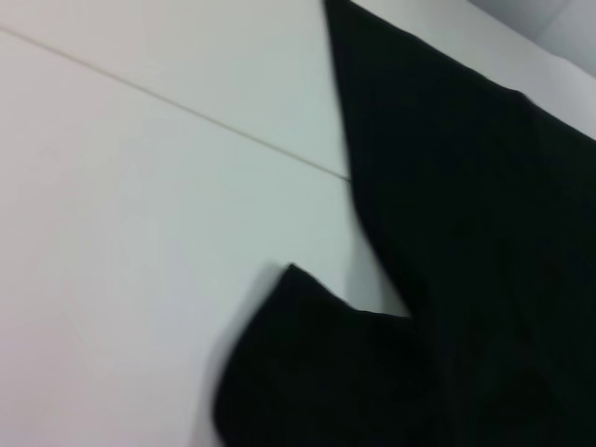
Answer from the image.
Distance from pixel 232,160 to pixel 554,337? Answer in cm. 25.4cm
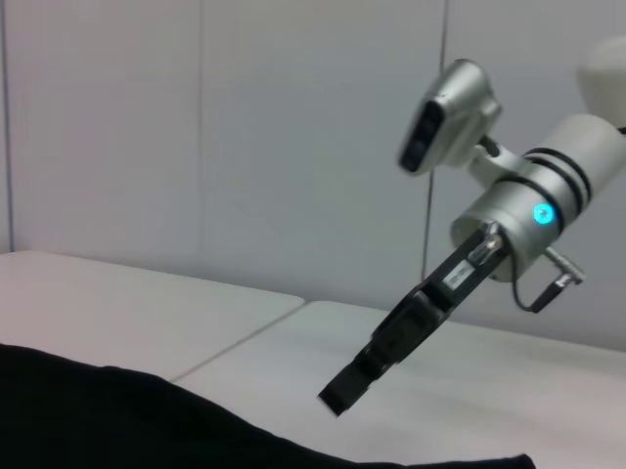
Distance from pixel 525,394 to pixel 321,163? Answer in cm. 43.0cm
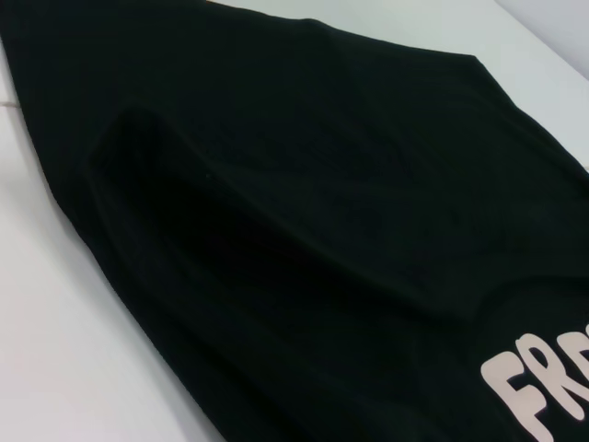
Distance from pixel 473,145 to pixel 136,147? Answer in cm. 30.2cm
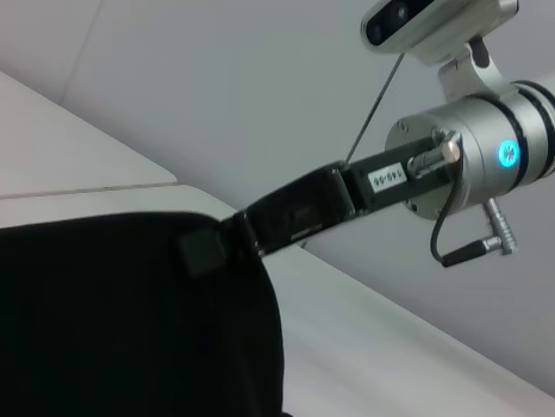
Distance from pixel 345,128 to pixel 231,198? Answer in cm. 16.4cm
